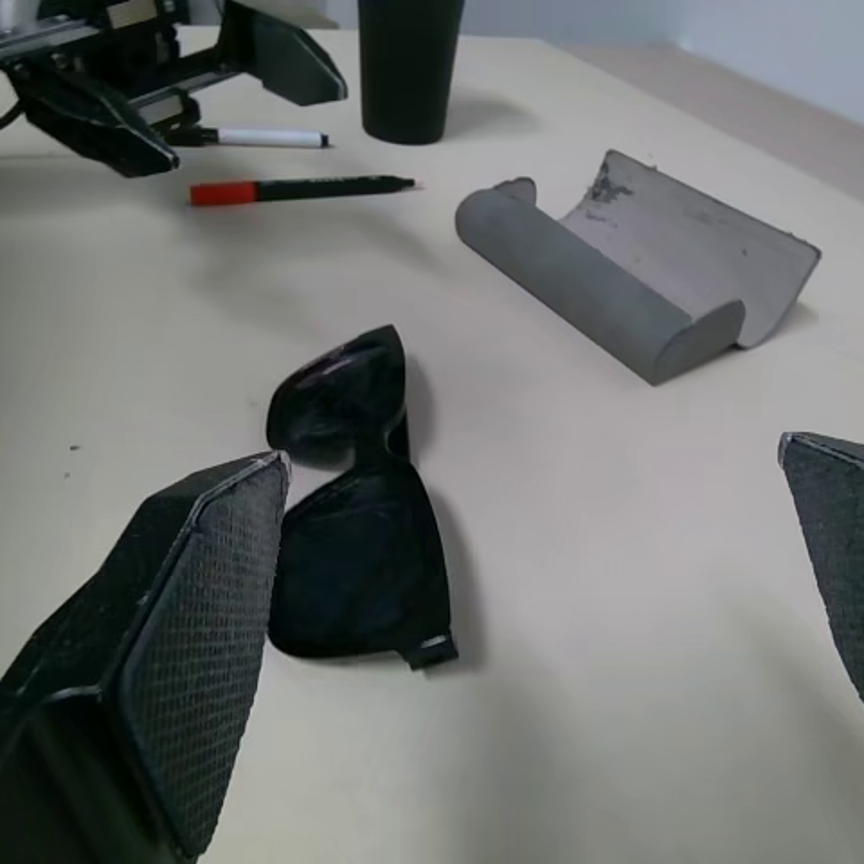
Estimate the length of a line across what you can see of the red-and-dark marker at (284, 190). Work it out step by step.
True size ~ 13.1 cm
Endpoints: (189, 195), (412, 185)
Apparent size = sqrt((412 - 189)**2 + (195 - 185)**2) = 223 px
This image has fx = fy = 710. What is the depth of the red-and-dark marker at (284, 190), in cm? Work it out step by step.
Depth = focal length * true size / apparent size = 710 * 13.1 / 223 = 41.7 cm
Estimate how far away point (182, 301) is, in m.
0.315
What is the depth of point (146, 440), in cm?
24.9
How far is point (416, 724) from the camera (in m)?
0.180
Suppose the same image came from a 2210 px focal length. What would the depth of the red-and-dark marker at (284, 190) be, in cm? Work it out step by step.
Depth = focal length * true size / apparent size = 2210 * 13.1 / 223 = 129.8 cm
